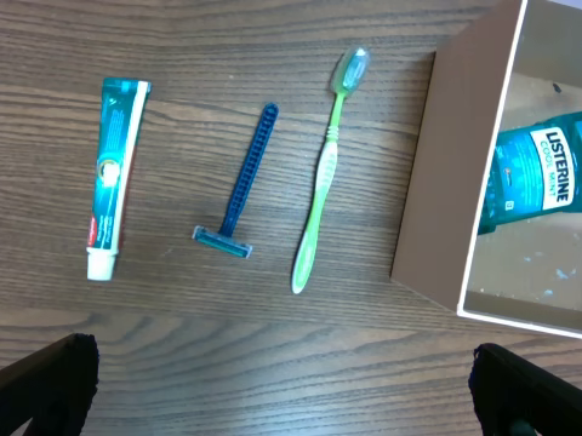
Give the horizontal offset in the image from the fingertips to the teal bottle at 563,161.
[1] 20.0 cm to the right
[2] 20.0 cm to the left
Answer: [1]
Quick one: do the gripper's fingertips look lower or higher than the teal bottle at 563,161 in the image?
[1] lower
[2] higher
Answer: [1]
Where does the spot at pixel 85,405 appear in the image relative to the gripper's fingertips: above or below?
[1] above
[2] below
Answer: [2]
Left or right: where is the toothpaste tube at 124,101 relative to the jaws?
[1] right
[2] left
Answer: [2]
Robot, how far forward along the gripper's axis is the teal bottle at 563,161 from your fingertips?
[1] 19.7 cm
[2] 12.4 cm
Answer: [1]
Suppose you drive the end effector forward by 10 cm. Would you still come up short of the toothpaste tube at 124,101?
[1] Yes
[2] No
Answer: [1]
